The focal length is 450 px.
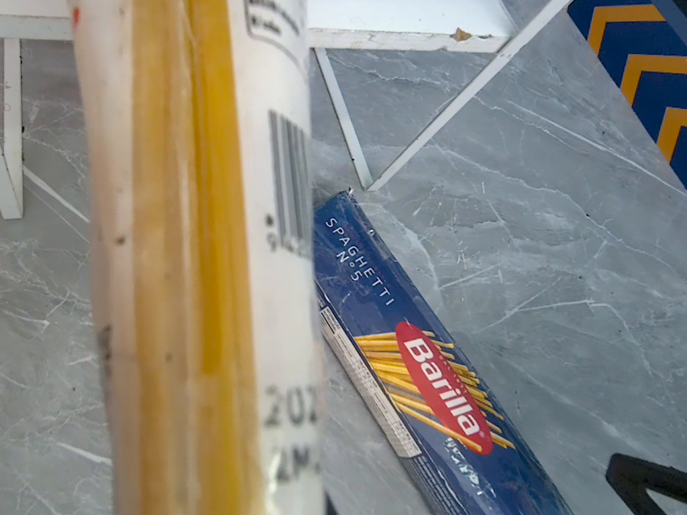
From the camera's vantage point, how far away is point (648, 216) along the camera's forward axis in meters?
0.561

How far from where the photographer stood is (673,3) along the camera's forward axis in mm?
652

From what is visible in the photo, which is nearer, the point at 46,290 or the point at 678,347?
the point at 46,290

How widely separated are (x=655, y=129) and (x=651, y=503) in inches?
22.20

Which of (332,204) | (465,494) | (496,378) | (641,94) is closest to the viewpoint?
(465,494)

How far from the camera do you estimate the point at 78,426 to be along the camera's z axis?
0.798 ft

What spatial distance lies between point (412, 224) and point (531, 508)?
198 mm

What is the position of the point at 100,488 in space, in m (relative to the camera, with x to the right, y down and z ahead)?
(-0.137, 0.123, 0.240)

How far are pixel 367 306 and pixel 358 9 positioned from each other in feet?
0.566

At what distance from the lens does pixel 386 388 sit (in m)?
0.310

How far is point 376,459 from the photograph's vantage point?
0.325m

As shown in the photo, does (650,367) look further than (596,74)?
No

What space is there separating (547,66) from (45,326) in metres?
0.605

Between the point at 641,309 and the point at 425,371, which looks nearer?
the point at 425,371

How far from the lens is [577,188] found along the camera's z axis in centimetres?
53.1

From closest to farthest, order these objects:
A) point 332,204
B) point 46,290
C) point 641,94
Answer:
point 46,290
point 332,204
point 641,94

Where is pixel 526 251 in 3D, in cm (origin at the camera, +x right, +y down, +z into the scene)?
(15.5, -0.8, 46.3)

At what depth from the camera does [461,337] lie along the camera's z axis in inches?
15.53

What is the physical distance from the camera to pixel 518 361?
1.347ft

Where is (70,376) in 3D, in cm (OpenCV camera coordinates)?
(-16.4, 6.9, 24.9)

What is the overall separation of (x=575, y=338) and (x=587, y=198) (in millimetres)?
154

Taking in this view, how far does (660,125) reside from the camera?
68.4 cm

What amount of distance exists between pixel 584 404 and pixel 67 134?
1.471 ft
